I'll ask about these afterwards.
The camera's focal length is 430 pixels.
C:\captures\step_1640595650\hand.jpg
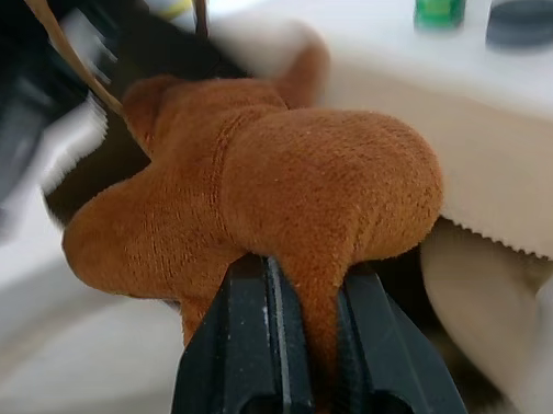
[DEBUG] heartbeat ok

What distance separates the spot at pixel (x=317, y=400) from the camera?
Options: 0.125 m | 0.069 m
0.069 m
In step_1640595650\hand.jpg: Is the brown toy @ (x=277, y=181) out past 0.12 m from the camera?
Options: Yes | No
No
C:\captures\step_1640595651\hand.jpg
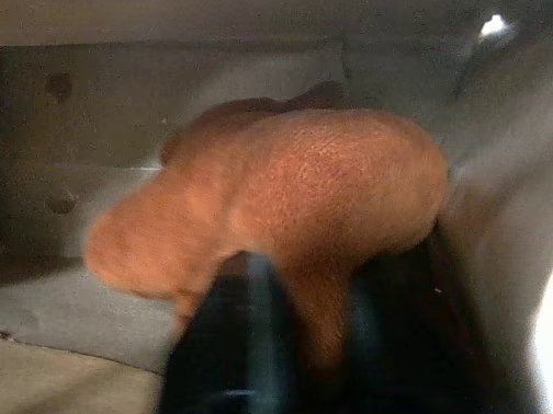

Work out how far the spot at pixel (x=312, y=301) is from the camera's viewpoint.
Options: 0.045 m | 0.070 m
0.070 m
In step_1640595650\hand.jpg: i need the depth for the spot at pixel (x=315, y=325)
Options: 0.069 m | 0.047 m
0.069 m
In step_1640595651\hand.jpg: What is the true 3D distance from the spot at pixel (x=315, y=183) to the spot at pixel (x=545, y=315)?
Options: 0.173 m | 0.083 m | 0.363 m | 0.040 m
0.040 m
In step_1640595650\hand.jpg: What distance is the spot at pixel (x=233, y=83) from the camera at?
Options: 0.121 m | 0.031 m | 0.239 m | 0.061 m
0.121 m
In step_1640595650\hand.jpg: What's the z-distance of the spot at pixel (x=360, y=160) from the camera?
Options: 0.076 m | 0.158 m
0.076 m
